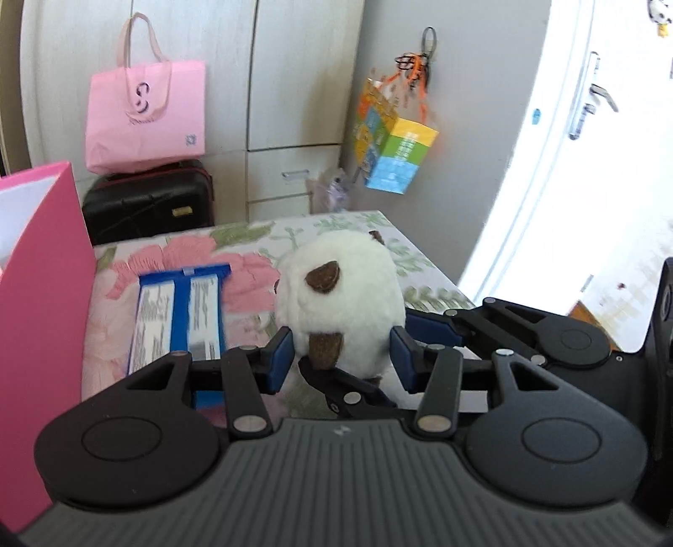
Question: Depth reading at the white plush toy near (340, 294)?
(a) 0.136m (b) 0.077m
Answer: a

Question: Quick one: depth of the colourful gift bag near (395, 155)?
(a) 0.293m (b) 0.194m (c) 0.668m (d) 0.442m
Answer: c

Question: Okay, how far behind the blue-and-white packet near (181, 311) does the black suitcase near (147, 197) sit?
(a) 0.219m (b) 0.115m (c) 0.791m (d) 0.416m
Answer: d

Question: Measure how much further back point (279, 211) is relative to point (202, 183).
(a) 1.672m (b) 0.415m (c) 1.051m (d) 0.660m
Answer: b

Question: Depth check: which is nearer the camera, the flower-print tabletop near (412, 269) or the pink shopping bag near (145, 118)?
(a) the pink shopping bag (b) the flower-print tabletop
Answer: b

